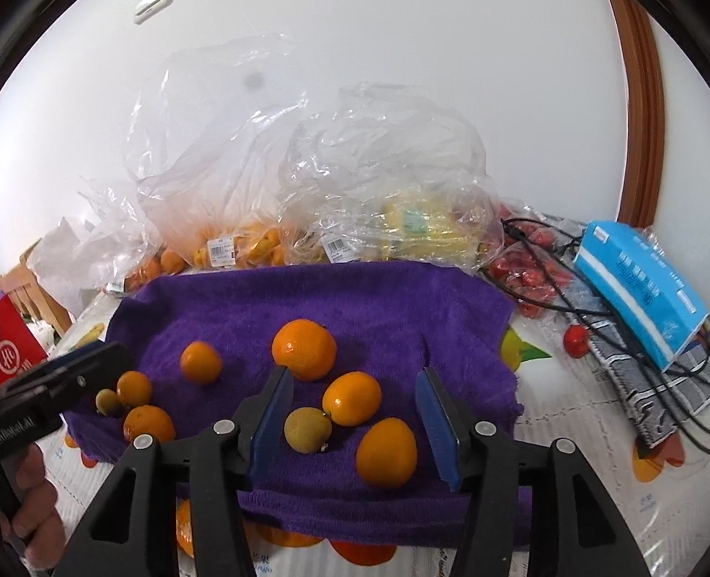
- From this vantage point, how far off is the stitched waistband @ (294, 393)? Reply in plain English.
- I can't see the stitched waistband here.
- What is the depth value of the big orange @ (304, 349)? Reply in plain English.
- Looking through the camera, the big orange @ (304, 349) is about 178 mm away.
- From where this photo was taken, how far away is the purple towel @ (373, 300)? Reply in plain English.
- From the lens, the purple towel @ (373, 300) is about 260 mm away.
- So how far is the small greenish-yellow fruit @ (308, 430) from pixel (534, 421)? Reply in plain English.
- In the real scene, the small greenish-yellow fruit @ (308, 430) and pixel (534, 421) are separated by 148 mm, point to point.
